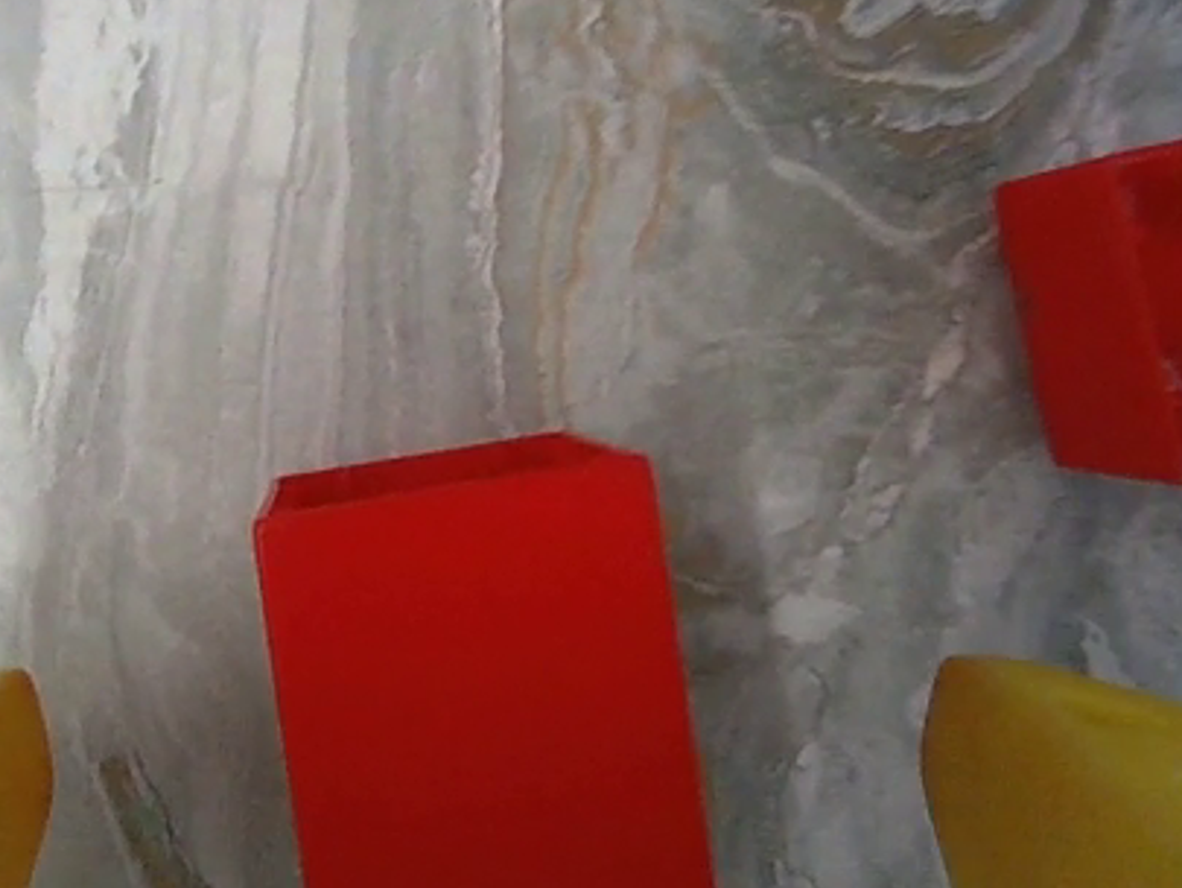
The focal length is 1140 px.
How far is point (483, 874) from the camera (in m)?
0.09
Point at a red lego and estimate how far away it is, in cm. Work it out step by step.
Pixel: (477, 699)
Edges: (283, 756), (690, 695)
Apparent size = √((690 - 283)² + (756 - 695)²) = 412 px
True size ≈ 3.2 cm
Distance from the camera = focal length × true size / apparent size = 1140 × 3.2 / 412 = 8.9 cm
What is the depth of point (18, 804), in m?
0.09
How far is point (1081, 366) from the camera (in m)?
0.12
